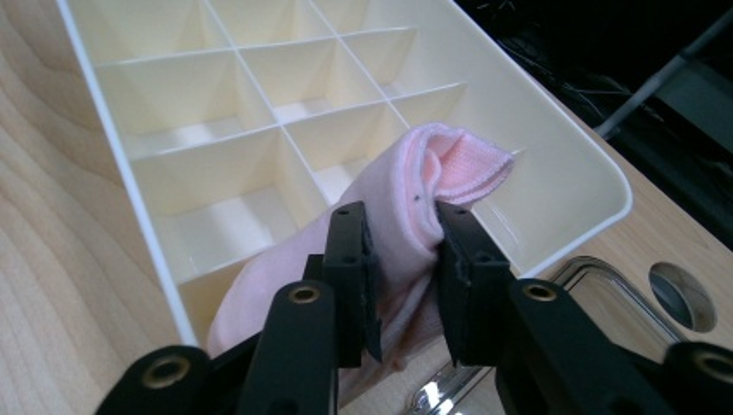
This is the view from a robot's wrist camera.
Tell which is farther away: point (446, 104) or point (280, 139).
point (446, 104)
distance from point (635, 125) to point (170, 277)? Use centimetres. Roughly is fine.
204
Could you check which is nearer to the camera, point (635, 125) or point (305, 57)?
point (305, 57)
Estimate how far from the lens point (334, 78) is. Use centimetres. Roughly is fine.
24
Give me the depth of point (170, 277). Use centimetres. Roughly is fine.
10
